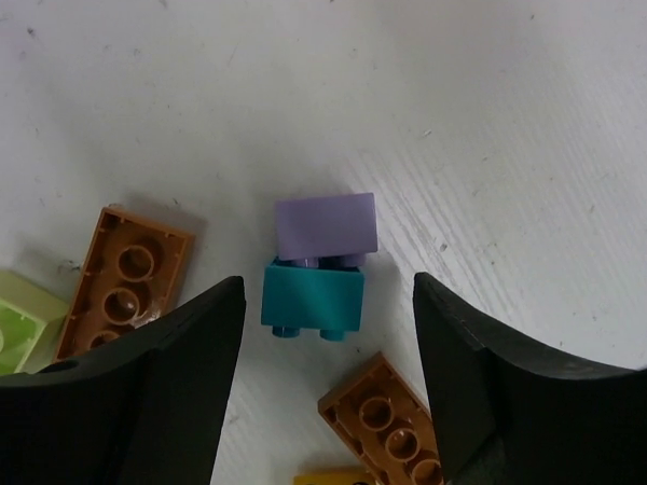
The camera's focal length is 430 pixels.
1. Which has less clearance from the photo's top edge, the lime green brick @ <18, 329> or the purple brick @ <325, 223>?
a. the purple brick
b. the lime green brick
a
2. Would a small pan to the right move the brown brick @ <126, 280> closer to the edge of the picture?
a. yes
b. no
a
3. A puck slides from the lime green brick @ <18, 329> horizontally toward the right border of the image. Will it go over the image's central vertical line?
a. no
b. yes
b
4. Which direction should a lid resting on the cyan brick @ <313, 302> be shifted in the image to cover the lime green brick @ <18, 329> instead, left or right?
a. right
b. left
b
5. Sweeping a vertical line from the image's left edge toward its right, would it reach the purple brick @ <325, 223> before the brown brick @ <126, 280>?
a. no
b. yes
a
